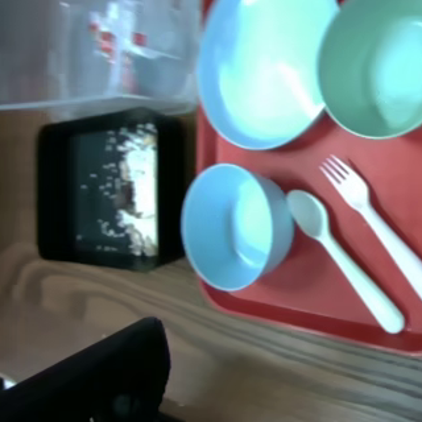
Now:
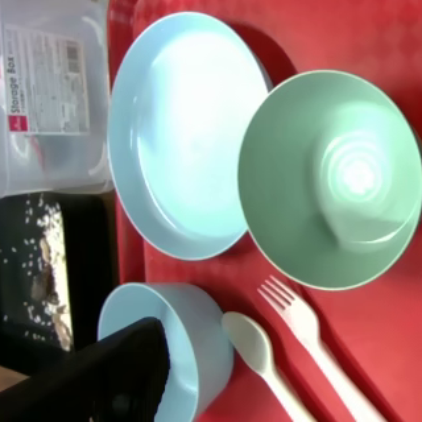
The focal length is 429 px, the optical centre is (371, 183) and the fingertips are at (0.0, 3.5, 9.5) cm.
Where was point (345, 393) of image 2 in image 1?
[388, 241]
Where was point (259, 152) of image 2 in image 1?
[337, 43]
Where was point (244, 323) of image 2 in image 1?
[305, 198]
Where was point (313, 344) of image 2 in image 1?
[364, 207]
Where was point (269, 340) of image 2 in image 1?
[326, 210]
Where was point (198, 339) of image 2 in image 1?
[273, 207]
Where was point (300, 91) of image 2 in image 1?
out of view
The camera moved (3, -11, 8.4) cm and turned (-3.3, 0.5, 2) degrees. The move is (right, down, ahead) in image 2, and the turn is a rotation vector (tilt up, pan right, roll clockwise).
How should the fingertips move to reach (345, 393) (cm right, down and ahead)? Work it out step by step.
In image 1: (388, 241)
Lens distortion: small
With the camera's turn undone = (388, 241) rotated by (3.3, -0.5, -2) degrees = (386, 215)
Shift in y = 215 - 393 = -178 px
Pixels from centre = 215 - 183 = 32 px
Depth = (focal length · move down - pixels from centre · move ahead) / shift = (429 · (-11) - 32 · 8.4) / (-178) = (-4719 - 268.8) / (-178) = -4987.8 / (-178) = 28.0 cm
Right of the camera = (x - centre x) · depth / focal length = (345 - 371) · 28.0 / 429 = -1.7 cm
Down from the camera = (y - centre y) · depth / focal length = (393 - 183) · 28.0 / 429 = 13.7 cm
Offset = (right, down, depth) - fingertips = (-1.7, 13.7, 28.0) - (0.0, 3.5, 9.5) = (-1.7, 10.2, 18.5) cm
Between the fingers? no
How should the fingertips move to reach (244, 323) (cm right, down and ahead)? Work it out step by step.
In image 1: (305, 198)
Lens distortion: small
With the camera's turn undone = (305, 198) rotated by (3.3, -0.5, -2) degrees = (301, 176)
Shift in y = 176 - 323 = -147 px
Pixels from centre = 176 - 183 = -7 px
Depth = (focal length · move down - pixels from centre · move ahead) / shift = (429 · (-11) - (-7) · 8.4) / (-147) = (-4719 - (-58.8)) / (-147) = -4660.2 / (-147) = 31.7 cm
Right of the camera = (x - centre x) · depth / focal length = (244 - 371) · 31.7 / 429 = -9.4 cm
Down from the camera = (y - centre y) · depth / focal length = (323 - 183) · 31.7 / 429 = 10.3 cm
Offset = (right, down, depth) - fingertips = (-9.4, 10.3, 31.7) - (0.0, 3.5, 9.5) = (-9.4, 6.8, 22.2) cm
Between the fingers? no
